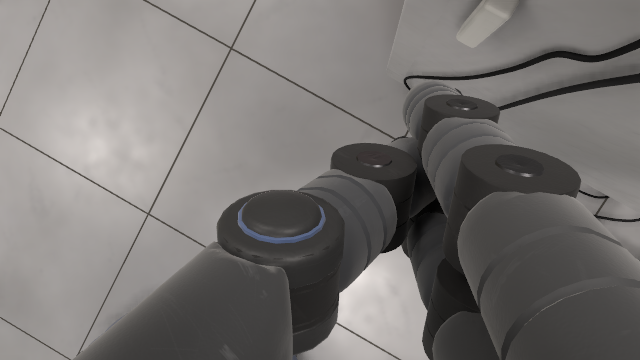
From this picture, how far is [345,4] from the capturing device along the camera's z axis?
979 mm

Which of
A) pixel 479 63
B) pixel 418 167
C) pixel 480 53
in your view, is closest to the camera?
pixel 418 167

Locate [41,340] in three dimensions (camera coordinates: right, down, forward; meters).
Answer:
(-0.715, 0.412, 1.139)

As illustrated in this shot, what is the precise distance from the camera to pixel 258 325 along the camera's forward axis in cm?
7.1

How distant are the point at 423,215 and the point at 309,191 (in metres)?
0.045

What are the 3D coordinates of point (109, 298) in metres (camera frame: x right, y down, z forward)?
(-0.525, 0.296, 1.107)

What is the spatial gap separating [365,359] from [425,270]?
1.018 metres

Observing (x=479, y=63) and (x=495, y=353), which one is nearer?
(x=495, y=353)

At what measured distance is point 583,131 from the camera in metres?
0.523

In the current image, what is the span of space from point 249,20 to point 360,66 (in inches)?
10.74

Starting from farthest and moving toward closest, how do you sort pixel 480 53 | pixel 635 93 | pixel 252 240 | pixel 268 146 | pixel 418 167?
pixel 268 146
pixel 480 53
pixel 635 93
pixel 418 167
pixel 252 240

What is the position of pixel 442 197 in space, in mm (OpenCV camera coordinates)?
(29, 4, 104)

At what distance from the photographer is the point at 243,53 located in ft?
3.324

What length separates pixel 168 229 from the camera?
3.521 feet

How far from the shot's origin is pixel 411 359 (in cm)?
103.9

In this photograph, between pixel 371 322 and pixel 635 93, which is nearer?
pixel 635 93

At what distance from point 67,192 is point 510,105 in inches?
40.33

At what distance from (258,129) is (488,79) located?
0.606 m

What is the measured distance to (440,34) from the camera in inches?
18.04

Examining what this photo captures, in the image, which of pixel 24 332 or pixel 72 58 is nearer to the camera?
pixel 72 58

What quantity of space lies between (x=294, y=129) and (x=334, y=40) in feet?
0.712

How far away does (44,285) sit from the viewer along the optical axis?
112.3cm

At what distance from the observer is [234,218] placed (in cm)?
9.2
